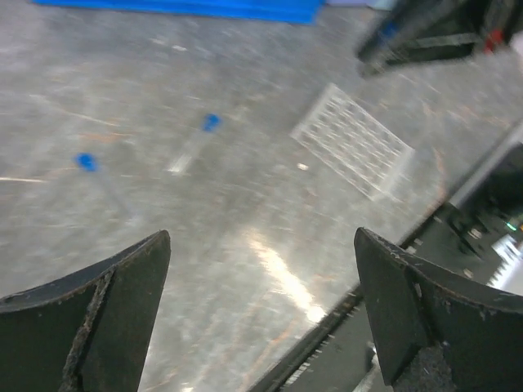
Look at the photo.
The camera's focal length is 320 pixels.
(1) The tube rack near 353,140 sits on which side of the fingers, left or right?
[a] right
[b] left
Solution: [a] right
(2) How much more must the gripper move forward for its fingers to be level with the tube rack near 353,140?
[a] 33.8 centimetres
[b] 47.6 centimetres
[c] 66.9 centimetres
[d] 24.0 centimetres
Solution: [d] 24.0 centimetres
